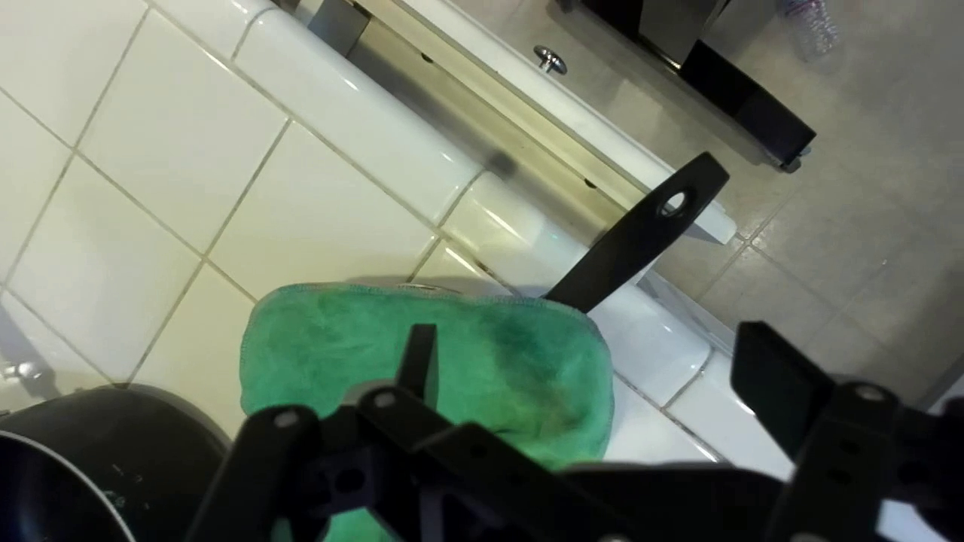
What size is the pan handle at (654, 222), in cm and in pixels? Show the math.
Actual size ≈ 8.9 cm
Edges: (566, 304), (719, 164)
Size in pixels = sqrt((719 - 566)^2 + (304 - 164)^2) = 207 px
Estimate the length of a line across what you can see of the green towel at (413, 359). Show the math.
Actual size ≈ 17.2 cm
Edges: (246, 330), (613, 395)
Size in pixels = sqrt((613 - 246)^2 + (395 - 330)^2) = 373 px
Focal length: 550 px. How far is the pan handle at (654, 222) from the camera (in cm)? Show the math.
Depth = focal length * actual size / size in pixels = 550 * 8.9 / 207 = 23.6 cm
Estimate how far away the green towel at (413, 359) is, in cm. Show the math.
Depth = focal length * actual size / size in pixels = 550 * 17.2 / 373 = 25.4 cm
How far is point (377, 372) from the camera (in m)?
0.267
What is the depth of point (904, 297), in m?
1.111
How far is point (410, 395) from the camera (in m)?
0.116
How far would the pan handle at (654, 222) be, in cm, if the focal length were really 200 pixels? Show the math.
Depth = focal length * actual size / size in pixels = 200 * 8.9 / 207 = 8.6 cm
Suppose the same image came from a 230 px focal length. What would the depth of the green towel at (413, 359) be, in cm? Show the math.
Depth = focal length * actual size / size in pixels = 230 * 17.2 / 373 = 10.6 cm
